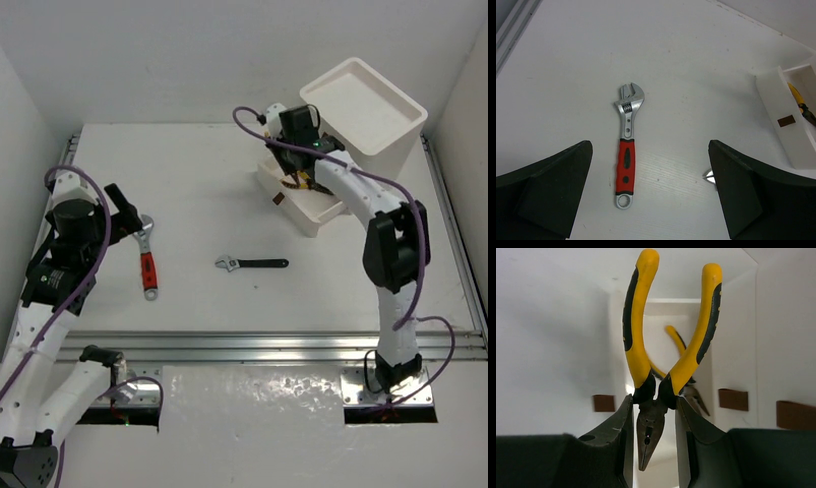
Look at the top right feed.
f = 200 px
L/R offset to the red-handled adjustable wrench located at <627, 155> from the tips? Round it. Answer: left by 5 cm
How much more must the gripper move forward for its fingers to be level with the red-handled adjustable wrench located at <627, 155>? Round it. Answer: 11 cm
